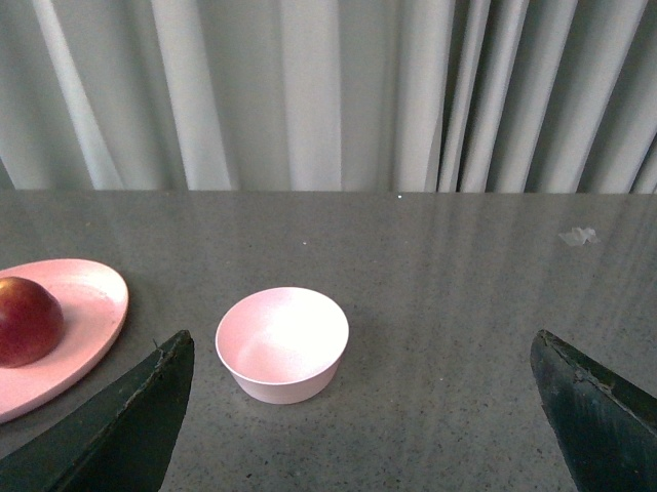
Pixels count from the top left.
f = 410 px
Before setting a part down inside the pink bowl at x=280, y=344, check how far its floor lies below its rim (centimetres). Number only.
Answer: 4
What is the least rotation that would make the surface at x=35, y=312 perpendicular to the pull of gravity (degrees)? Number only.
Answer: 72
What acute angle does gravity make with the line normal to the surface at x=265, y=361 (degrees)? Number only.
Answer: 4
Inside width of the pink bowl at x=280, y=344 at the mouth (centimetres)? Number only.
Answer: 11
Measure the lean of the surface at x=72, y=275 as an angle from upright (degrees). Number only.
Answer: 56
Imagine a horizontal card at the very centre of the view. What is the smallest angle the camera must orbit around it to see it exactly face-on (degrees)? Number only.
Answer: 58
